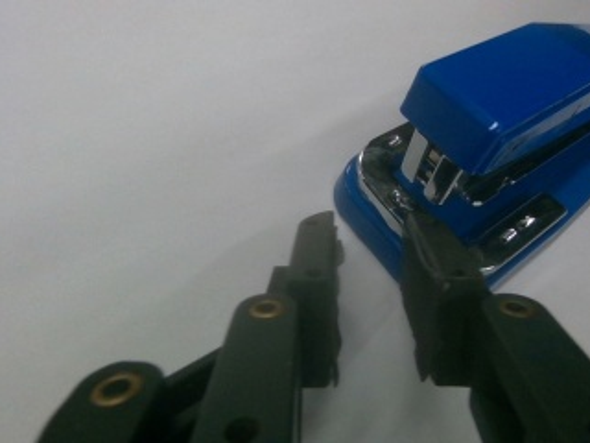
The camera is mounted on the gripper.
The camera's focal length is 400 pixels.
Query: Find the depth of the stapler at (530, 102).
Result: Its depth is about 0.076 metres.
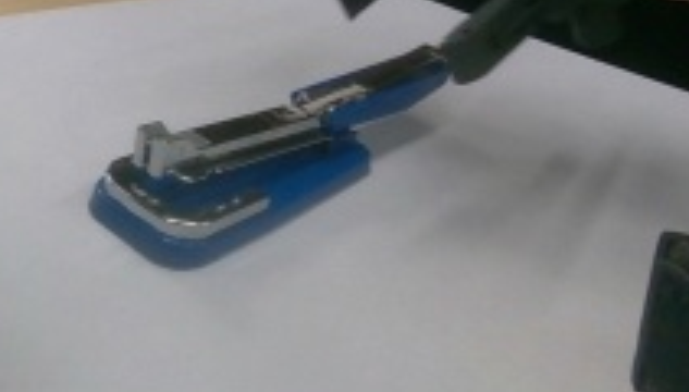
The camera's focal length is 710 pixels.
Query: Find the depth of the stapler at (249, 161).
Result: Its depth is about 0.280 metres.
